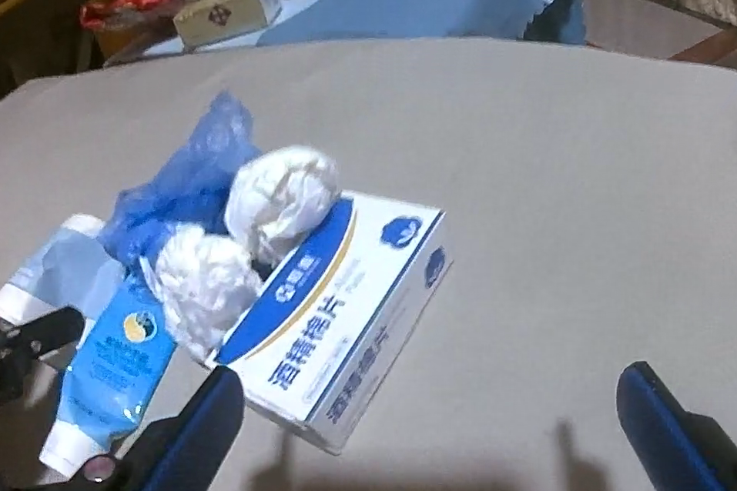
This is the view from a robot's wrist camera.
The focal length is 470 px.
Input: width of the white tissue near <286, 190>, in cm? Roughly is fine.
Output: 5 centimetres
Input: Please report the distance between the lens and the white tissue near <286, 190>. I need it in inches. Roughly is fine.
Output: 7 inches
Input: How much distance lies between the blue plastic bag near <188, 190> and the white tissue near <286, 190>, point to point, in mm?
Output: 58 millimetres
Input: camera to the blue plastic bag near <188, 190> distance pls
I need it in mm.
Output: 199 millimetres
